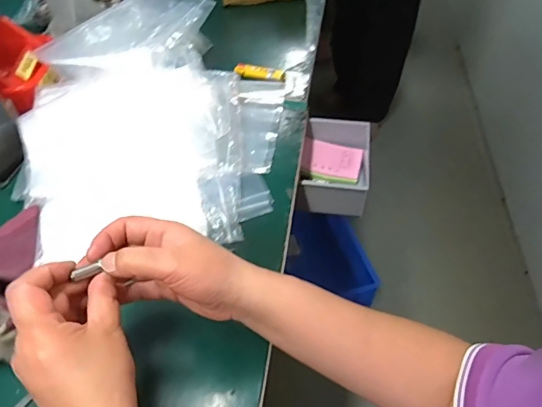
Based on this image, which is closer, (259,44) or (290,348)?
(290,348)

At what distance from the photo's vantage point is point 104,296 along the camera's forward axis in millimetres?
299

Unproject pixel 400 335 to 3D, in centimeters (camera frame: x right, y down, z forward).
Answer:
(10.3, 10.5, 33.7)

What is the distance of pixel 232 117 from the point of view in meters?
0.58

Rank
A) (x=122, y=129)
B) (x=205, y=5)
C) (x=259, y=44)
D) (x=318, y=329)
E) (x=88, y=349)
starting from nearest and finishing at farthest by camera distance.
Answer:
1. (x=88, y=349)
2. (x=318, y=329)
3. (x=122, y=129)
4. (x=205, y=5)
5. (x=259, y=44)

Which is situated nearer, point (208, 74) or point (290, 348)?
point (290, 348)

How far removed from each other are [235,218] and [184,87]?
0.697ft

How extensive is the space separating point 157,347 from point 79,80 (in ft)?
1.34

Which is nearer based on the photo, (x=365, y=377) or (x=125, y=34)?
(x=365, y=377)

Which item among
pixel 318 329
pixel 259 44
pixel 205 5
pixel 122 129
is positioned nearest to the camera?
pixel 318 329

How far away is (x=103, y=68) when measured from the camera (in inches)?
24.45

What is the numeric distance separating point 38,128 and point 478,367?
1.821 feet

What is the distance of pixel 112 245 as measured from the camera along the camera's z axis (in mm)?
329

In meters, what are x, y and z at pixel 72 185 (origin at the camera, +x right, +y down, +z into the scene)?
(-0.230, -0.019, 0.503)

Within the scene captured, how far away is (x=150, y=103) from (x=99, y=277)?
32.5 centimetres

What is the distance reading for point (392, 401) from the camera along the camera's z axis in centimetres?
33.4

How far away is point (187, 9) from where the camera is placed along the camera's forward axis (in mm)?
667

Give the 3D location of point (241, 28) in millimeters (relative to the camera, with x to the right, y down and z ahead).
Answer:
(-66, -382, 982)

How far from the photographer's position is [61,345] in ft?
0.85

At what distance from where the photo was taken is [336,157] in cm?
67.4

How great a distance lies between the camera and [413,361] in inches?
12.94

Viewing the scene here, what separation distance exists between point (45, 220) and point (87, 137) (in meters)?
0.14

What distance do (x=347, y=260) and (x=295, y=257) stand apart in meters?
0.18
